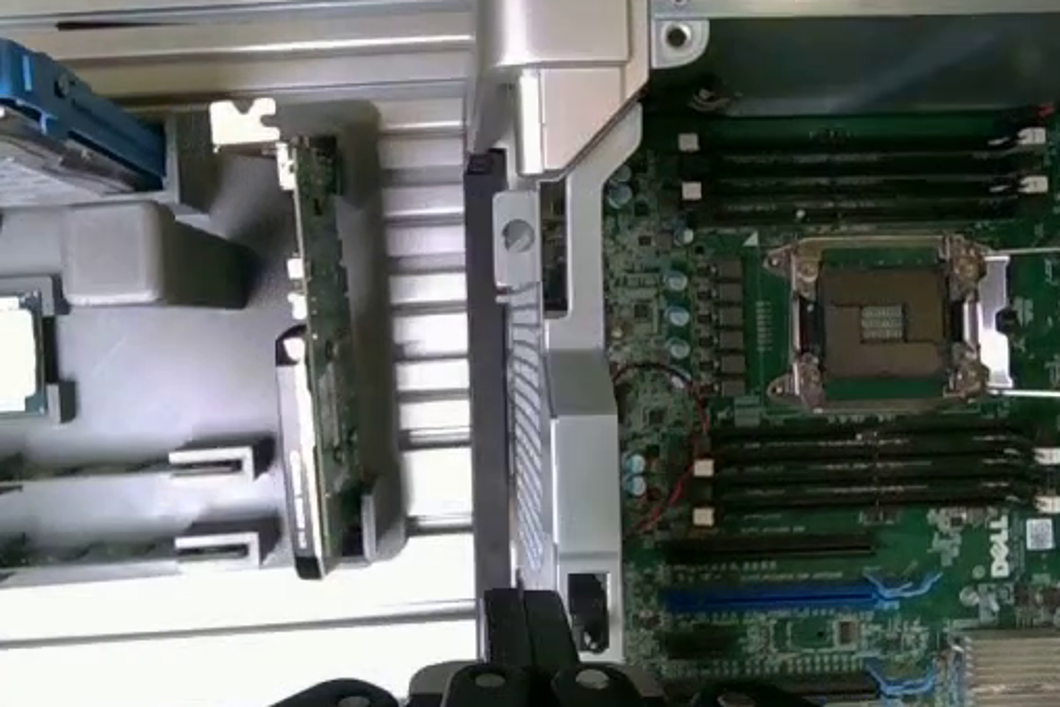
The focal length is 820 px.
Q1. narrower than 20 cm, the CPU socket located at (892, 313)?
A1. Yes

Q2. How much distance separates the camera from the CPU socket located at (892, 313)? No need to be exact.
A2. 36 cm

